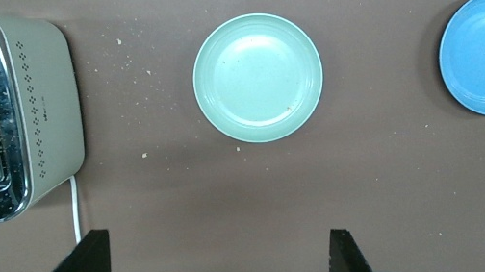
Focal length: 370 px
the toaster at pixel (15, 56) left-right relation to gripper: left
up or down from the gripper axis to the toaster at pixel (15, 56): up
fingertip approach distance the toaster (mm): 268
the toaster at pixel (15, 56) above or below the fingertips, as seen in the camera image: above
